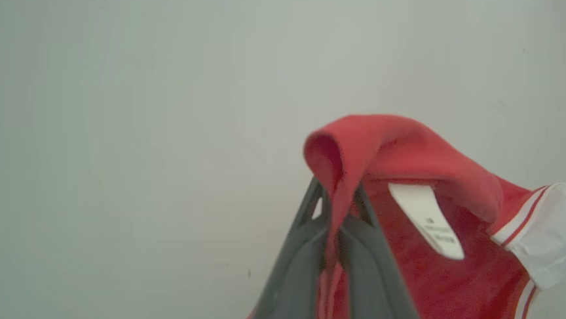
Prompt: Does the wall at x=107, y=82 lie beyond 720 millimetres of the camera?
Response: No.

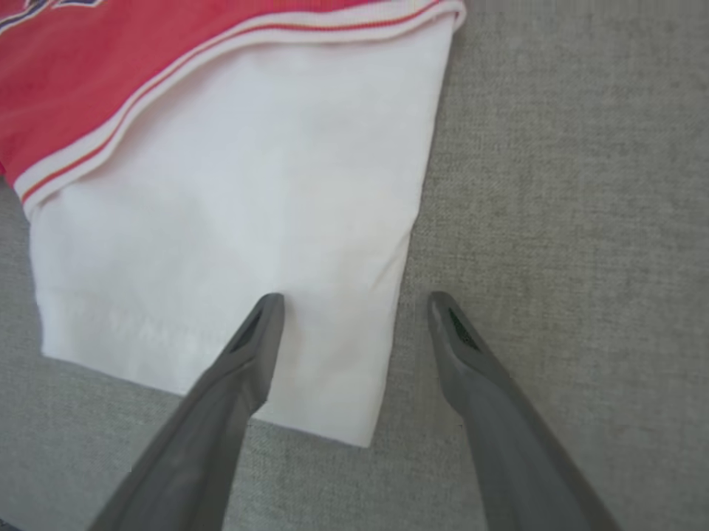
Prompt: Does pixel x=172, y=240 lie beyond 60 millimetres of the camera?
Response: Yes.

